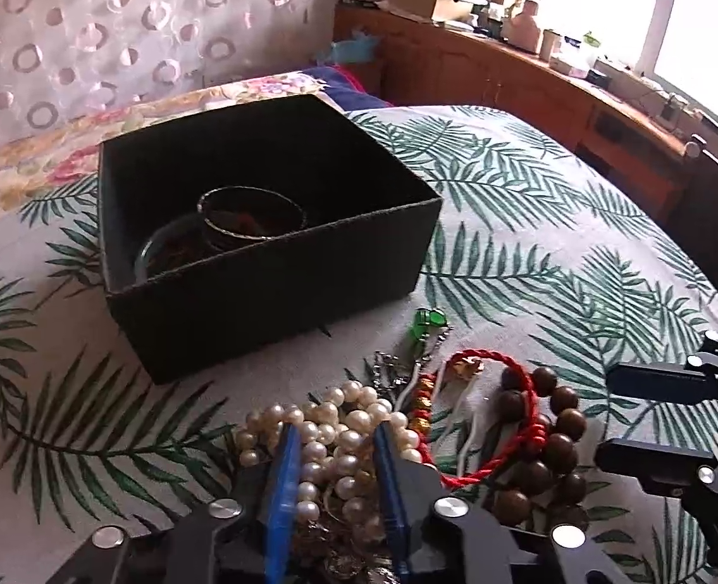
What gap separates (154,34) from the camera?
135.6 centimetres

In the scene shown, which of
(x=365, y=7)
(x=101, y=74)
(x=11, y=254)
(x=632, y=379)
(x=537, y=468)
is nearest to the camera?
(x=537, y=468)

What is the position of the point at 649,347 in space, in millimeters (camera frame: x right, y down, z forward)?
(183, 28, 192)

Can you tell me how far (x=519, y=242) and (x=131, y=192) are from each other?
0.234 meters

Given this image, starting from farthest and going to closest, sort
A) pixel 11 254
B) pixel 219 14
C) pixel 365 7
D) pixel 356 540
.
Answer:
pixel 365 7 > pixel 219 14 > pixel 11 254 > pixel 356 540

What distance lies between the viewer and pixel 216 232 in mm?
166

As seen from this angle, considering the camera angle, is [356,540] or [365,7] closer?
[356,540]

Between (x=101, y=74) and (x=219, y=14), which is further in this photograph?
(x=219, y=14)

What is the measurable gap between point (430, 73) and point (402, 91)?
199 mm

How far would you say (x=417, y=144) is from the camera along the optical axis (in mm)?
308

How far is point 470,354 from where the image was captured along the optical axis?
0.162 meters

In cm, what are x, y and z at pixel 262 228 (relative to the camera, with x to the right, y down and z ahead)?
(-5.0, -3.4, 19.8)

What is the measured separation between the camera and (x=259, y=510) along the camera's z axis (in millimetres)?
73

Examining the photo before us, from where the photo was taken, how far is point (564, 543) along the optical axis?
0.058 meters

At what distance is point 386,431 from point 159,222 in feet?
0.567

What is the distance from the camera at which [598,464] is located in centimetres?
12.1

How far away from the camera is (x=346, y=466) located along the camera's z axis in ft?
0.358

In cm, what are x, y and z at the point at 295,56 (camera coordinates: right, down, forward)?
(-32.4, -129.6, 182.7)

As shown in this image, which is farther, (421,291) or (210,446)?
(421,291)

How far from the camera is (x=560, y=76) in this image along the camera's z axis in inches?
41.17

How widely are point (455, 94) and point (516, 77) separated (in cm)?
31.2

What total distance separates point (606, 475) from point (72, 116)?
7.040 ft

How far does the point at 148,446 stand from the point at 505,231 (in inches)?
9.15
